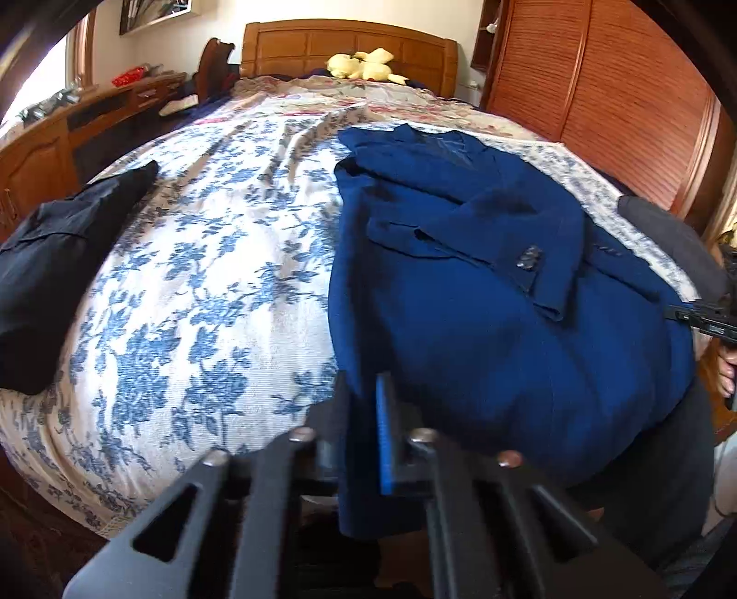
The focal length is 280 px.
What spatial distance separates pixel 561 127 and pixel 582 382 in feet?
4.531

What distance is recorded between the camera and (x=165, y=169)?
13.42 inches

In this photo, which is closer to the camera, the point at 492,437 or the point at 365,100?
the point at 492,437

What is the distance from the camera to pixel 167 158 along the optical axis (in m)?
0.384

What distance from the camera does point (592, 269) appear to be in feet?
0.766

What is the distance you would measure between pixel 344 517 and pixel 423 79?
2.144m

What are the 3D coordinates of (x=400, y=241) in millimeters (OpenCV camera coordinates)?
(26, -50, 212)

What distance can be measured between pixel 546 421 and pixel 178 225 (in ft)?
1.102

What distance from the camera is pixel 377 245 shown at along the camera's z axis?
199 mm

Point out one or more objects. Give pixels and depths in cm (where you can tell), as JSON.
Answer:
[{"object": "folded black garment", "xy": [50, 258]}, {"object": "floral bedspread", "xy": [207, 285], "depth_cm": 16.5}, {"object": "wooden dresser", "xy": [50, 143]}, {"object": "slatted wardrobe", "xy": [622, 101]}, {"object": "blue suit jacket", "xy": [482, 295], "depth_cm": 17.2}, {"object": "yellow plush toy", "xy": [365, 64], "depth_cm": 122.9}]

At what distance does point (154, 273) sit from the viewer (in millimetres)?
169

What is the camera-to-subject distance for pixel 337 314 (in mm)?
139

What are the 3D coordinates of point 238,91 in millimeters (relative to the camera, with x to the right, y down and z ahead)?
(-646, -1086, 1010)

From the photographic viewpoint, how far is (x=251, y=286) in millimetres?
165

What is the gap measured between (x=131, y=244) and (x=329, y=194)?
218mm

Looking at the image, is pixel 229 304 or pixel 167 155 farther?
pixel 167 155

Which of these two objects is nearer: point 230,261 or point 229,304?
point 229,304

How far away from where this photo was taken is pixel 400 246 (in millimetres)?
205
